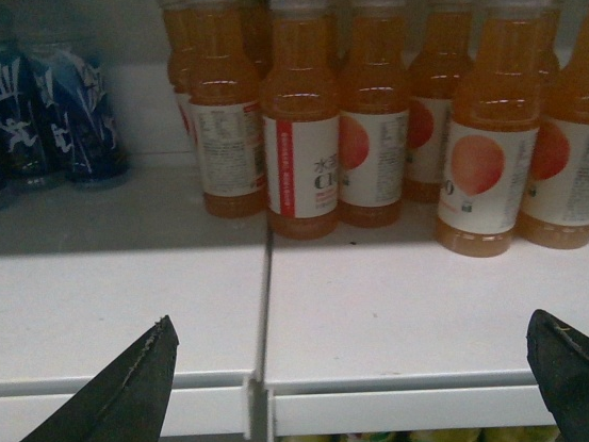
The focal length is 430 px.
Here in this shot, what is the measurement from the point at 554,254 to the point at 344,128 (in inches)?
7.94

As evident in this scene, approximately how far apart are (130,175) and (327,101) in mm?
287

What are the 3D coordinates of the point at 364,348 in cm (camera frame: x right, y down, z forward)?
(4.4, 8.0, 26.2)

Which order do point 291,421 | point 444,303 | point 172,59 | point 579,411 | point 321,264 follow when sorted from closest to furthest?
point 579,411, point 291,421, point 444,303, point 321,264, point 172,59

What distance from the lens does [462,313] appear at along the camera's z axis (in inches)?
11.34

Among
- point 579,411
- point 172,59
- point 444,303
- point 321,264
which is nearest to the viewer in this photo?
point 579,411

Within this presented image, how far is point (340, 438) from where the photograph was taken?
1.397 feet

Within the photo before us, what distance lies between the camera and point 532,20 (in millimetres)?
278

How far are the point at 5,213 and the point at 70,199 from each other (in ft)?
0.194

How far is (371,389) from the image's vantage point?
245mm

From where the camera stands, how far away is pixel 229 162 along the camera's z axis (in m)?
0.385

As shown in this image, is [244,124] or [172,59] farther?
[172,59]

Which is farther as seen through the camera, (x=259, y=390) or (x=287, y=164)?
(x=287, y=164)

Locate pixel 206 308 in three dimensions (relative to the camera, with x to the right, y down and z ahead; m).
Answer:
(-0.061, 0.061, 0.296)

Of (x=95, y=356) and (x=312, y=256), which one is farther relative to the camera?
(x=312, y=256)

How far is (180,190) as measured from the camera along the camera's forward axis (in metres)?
0.476

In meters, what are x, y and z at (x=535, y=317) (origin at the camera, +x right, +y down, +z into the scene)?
(0.055, 0.022, 0.094)

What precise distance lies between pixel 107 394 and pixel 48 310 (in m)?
0.267

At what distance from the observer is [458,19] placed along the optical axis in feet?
1.182

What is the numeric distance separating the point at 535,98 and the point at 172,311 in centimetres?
29.1

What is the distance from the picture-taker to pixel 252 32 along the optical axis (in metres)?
0.376

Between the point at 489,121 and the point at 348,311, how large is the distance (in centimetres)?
16.5

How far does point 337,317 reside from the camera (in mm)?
289
